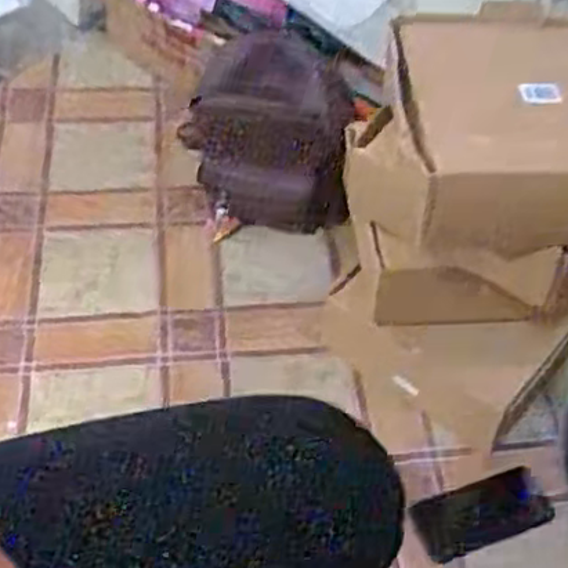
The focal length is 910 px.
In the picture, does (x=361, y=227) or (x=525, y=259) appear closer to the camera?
(x=525, y=259)

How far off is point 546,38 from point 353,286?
14.62 inches

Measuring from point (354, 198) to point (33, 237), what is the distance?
53.5 cm

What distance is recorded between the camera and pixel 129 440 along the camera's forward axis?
1.627 ft

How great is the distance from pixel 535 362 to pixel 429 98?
34.3 cm

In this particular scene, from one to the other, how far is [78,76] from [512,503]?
97.5 centimetres

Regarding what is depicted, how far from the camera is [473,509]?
1.05 meters

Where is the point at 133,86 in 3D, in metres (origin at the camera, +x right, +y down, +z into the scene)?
(-0.243, -0.320, 1.487)

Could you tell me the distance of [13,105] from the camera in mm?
1507

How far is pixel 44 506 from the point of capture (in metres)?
0.48

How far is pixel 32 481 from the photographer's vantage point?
1.572ft

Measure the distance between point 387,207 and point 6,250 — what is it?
0.60 m

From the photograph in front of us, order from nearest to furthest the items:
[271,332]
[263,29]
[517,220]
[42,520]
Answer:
[42,520]
[517,220]
[271,332]
[263,29]

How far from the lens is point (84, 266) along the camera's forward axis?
131.5cm

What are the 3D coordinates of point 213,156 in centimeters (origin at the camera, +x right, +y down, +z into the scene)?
(-10.7, -19.5, 140.0)

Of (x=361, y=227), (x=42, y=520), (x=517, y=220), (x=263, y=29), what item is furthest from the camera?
(x=263, y=29)

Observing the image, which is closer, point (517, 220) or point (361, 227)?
point (517, 220)

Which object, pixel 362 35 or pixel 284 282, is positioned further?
pixel 362 35

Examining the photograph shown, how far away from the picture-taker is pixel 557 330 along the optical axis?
1.08m

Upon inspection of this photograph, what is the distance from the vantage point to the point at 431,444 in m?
1.11

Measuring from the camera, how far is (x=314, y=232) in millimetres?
1294

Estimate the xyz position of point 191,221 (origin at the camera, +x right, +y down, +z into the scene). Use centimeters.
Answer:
(-13.3, -9.0, 132.5)

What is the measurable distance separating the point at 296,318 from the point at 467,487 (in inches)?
11.86
